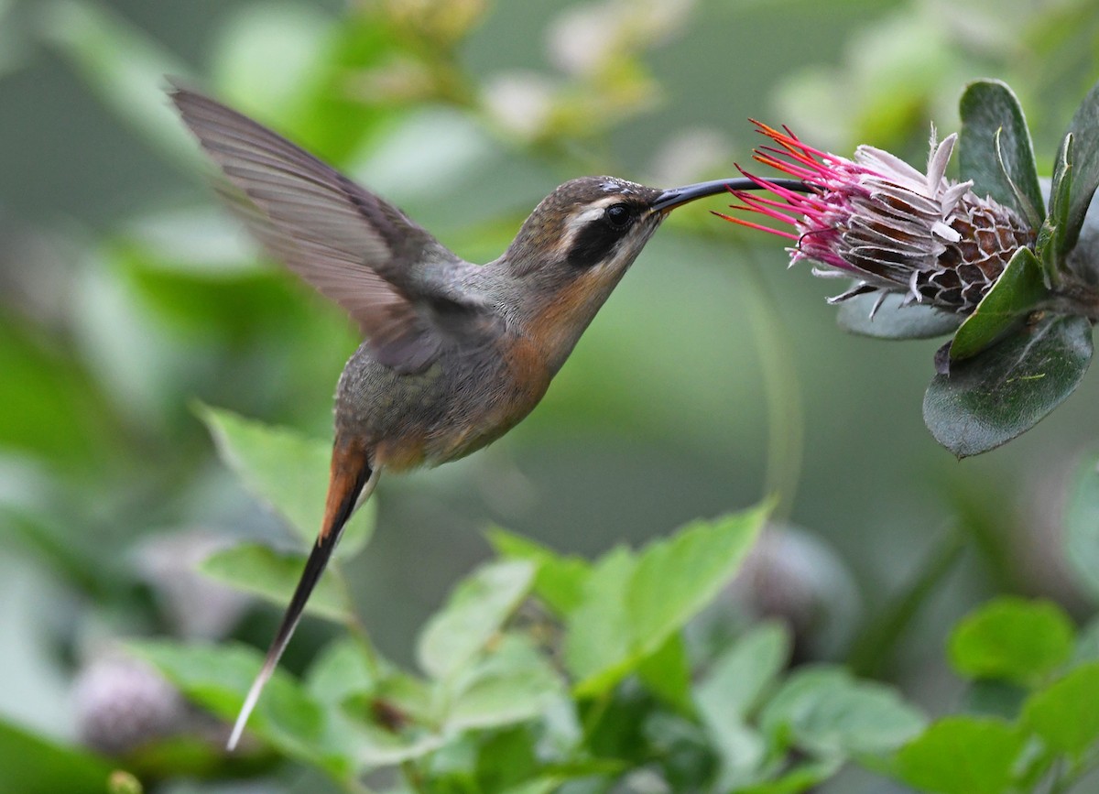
[request] The hummingbird at (428, 307) — how wide is it in reality? Reply in plain English.
[reply] I'd put it at 8.4 centimetres.
[request] Depth to the hummingbird at (428, 307), please. Reply in plain English.
[reply] I'd say 37.0 centimetres.
[request] Looking at the picture, what's the actual width of the flower head at (886, 221)? Reply in plain English.
[reply] Around 2.7 centimetres across.
[request] Let me know the length of the flower head at (886, 221). Reply in plain English.
[reply] I'd put the flower head at (886, 221) at 4.3 centimetres.
[request] From this vantage point, how far off is the flower head at (886, 221)? Reply in plain English.
[reply] It's 31.5 centimetres away.
